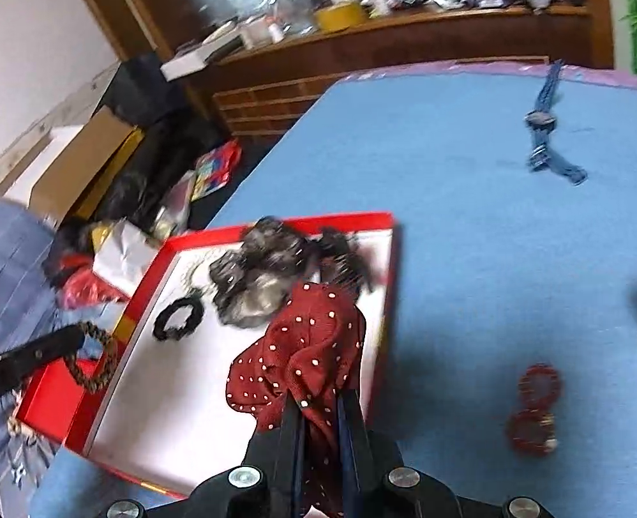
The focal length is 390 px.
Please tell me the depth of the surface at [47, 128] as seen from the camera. about 48.3 in
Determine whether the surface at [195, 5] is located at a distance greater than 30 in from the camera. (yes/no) yes
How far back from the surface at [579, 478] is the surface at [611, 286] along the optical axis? about 3.1 in
